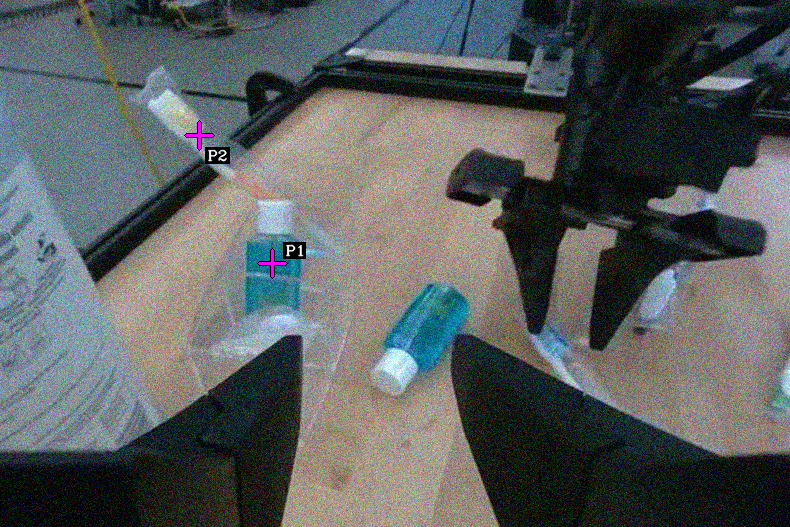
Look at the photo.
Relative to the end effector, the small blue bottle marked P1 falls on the left.
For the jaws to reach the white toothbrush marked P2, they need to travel 0.09 m left, 0.03 m up and 0.20 m forward.
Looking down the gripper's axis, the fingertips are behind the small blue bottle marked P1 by 0.19 m.
